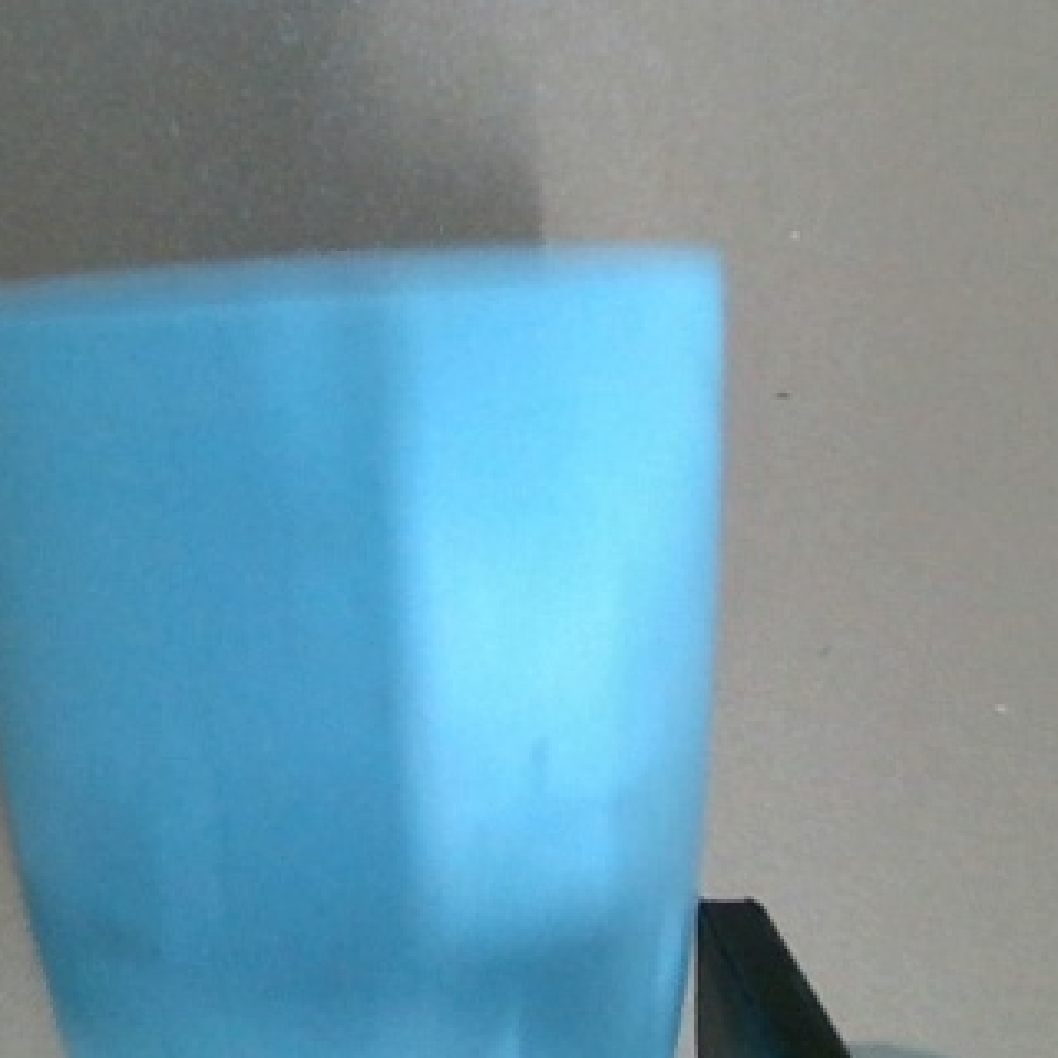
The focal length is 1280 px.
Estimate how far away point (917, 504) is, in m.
0.178
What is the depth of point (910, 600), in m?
0.178
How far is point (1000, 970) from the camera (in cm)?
18.5
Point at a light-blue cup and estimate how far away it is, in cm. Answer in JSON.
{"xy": [338, 537], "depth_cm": 11.1}
